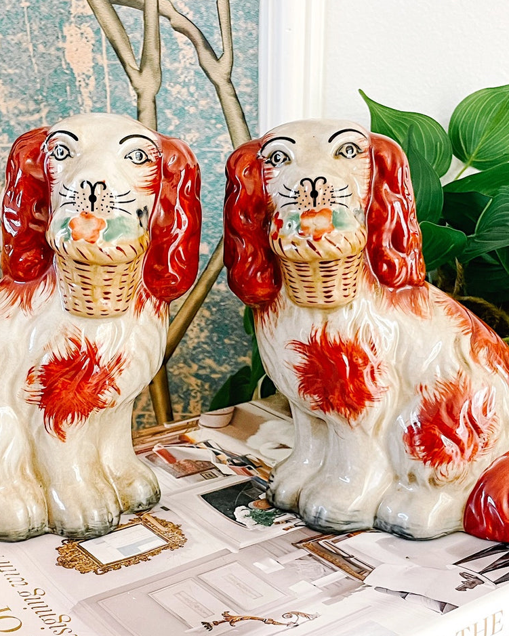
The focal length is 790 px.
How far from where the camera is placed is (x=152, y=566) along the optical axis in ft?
1.80

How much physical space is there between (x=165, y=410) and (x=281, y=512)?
1.11 ft

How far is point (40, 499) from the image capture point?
1.85ft

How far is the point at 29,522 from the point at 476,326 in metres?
0.35

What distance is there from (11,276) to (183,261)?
0.12 m

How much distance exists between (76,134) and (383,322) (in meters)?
0.24

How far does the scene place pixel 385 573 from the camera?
21.3 inches

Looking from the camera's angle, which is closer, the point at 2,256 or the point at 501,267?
the point at 2,256

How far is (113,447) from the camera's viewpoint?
1.95 ft

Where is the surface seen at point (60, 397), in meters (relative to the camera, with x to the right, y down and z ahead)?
(-0.13, 0.06, 0.54)

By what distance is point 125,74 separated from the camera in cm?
85

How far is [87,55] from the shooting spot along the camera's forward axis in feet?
2.75

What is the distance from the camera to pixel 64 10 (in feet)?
2.69

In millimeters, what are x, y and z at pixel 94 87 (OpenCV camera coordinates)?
(-170, -244, 846)

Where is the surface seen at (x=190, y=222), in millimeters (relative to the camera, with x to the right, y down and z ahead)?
(-45, -67, 560)

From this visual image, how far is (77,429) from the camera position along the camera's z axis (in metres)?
0.55

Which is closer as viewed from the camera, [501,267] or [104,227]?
[104,227]

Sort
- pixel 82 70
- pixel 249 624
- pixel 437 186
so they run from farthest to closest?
pixel 82 70 → pixel 437 186 → pixel 249 624

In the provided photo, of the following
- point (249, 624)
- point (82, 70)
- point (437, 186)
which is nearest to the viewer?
point (249, 624)

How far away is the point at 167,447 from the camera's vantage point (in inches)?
29.8

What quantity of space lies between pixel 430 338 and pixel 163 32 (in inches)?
19.1

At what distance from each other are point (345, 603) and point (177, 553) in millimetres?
131

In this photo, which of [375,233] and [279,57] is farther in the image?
[279,57]
